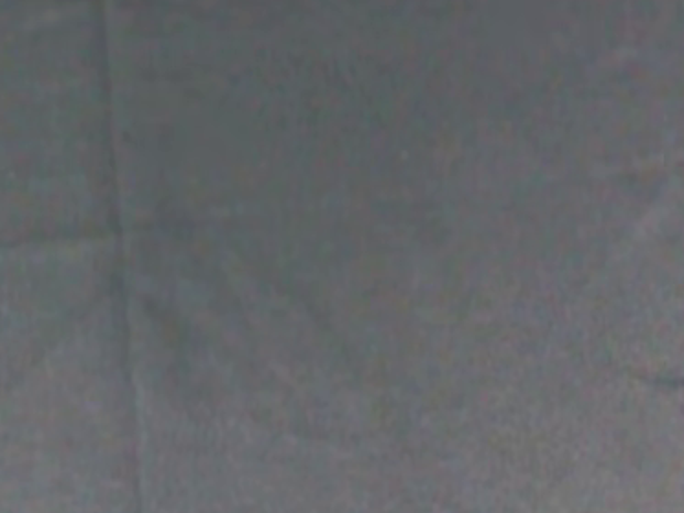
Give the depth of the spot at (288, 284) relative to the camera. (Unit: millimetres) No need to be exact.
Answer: 377 millimetres
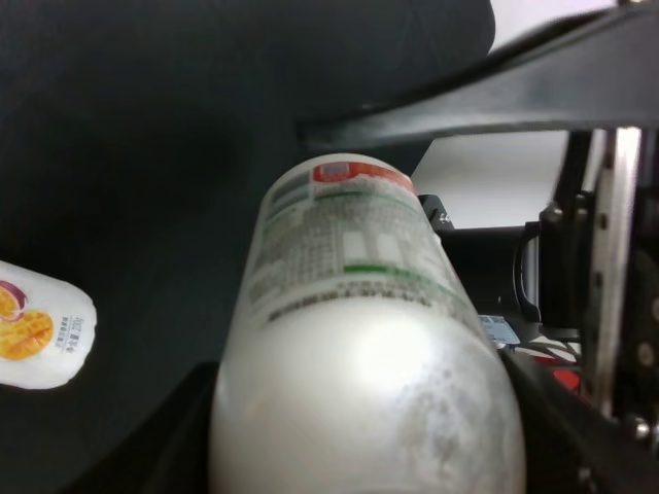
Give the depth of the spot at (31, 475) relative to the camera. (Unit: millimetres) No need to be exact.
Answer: 278 millimetres
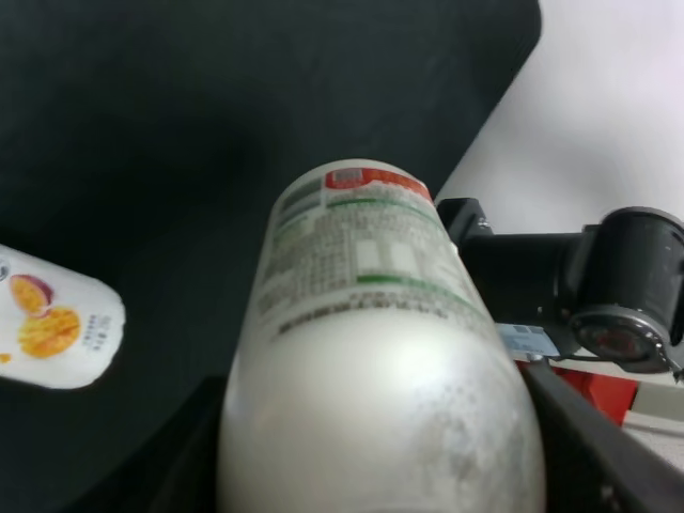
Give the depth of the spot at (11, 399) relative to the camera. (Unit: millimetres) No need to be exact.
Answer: 253 millimetres
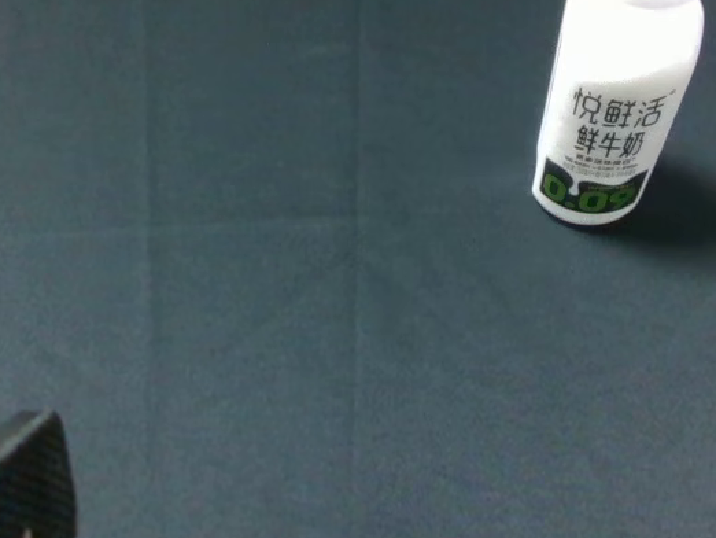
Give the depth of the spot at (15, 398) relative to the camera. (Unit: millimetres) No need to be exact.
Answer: 347 millimetres
